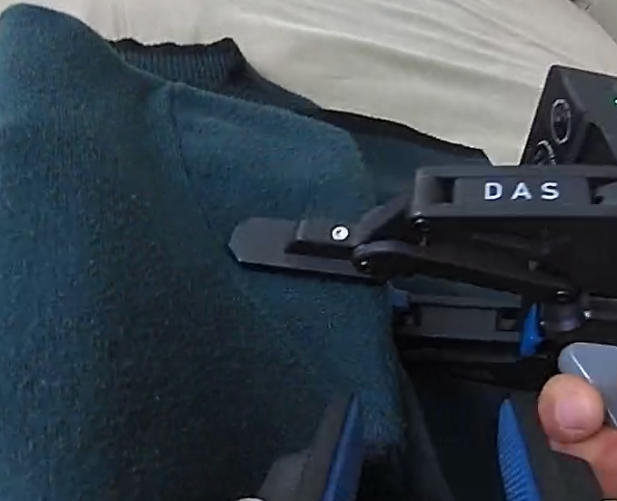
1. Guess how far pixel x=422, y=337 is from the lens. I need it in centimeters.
17.7 cm from the camera.
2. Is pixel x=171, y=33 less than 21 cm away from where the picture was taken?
no
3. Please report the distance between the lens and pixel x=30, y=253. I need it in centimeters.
The depth is 12.6 cm.
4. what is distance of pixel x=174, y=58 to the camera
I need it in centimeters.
The camera is 26.7 cm from pixel x=174, y=58.
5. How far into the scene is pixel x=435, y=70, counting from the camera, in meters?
I'd estimate 0.439 m.
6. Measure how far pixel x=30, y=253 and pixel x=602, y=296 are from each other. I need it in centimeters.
I get 15.4 cm.
